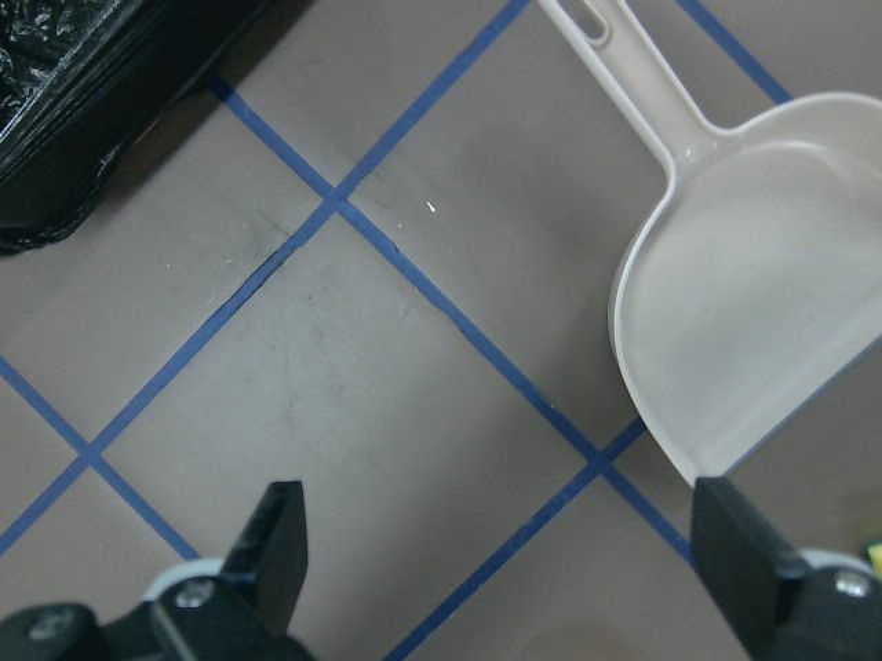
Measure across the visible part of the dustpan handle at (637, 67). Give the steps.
Real size ≈ 3.0 cm
Opposite edges: (607, 90), (657, 52)
Apparent size = √((657 - 607)² + (90 - 52)²) = 63 px
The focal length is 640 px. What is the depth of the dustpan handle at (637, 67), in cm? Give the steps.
Distance = focal length × real size / apparent size = 640 × 3.0 / 63 = 30.5 cm
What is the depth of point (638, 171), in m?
0.403
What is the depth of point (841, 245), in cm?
40.0
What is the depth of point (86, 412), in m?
0.428
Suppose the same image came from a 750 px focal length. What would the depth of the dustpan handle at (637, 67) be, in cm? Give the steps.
Distance = focal length × real size / apparent size = 750 × 3.0 / 63 = 35.7 cm
